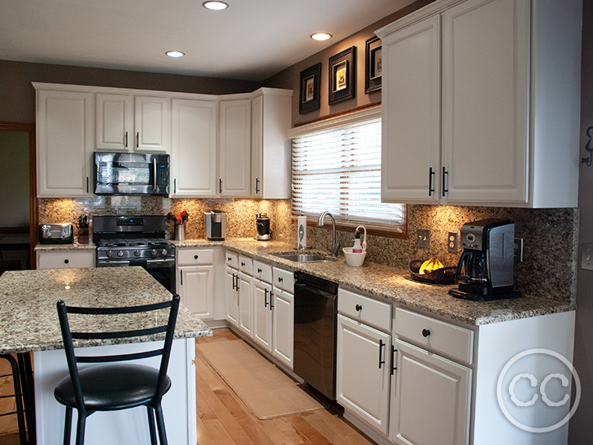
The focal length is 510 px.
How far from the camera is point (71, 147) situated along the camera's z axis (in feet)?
15.9

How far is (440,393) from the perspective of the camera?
88.2 inches

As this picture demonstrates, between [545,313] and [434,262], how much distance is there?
760mm

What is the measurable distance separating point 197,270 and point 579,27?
379 cm

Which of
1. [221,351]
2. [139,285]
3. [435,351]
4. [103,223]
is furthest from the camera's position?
[103,223]

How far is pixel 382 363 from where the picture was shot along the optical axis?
2.62 metres

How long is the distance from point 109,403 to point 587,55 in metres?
2.43

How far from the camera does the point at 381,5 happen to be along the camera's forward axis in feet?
11.1

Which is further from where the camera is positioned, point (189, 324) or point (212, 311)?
point (212, 311)

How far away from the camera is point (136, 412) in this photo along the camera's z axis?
2.04 metres

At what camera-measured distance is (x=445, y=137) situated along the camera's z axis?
256cm

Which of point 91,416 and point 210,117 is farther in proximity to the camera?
point 210,117

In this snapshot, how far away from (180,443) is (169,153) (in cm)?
355

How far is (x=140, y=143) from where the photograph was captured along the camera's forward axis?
5.06 m

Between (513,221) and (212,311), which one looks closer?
(513,221)

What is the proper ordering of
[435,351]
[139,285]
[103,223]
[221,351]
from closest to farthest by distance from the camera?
[435,351] < [139,285] < [221,351] < [103,223]

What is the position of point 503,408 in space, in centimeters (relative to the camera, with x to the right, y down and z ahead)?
(87, 79, 215)

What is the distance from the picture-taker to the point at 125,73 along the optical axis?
17.3 ft

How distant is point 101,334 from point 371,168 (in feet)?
8.20

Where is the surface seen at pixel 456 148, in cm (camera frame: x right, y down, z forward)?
(78, -36, 250)

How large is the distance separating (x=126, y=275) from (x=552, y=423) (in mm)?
2401

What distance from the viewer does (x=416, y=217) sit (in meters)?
3.28

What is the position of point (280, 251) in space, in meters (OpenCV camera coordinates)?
(-0.14, 0.25, 4.40)
